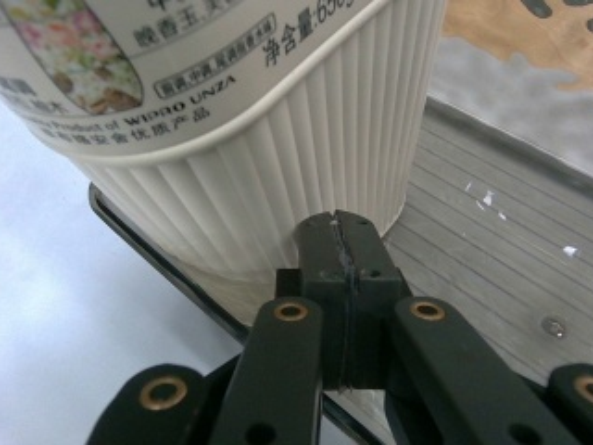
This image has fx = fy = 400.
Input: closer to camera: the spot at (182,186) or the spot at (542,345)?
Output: the spot at (182,186)
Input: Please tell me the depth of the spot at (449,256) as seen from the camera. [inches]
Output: approximately 6.6 in
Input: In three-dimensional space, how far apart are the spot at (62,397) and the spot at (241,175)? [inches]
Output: approximately 5.8 in
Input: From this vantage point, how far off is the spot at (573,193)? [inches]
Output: approximately 6.8 in
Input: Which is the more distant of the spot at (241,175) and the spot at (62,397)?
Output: the spot at (62,397)
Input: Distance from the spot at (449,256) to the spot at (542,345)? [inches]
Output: approximately 1.8 in
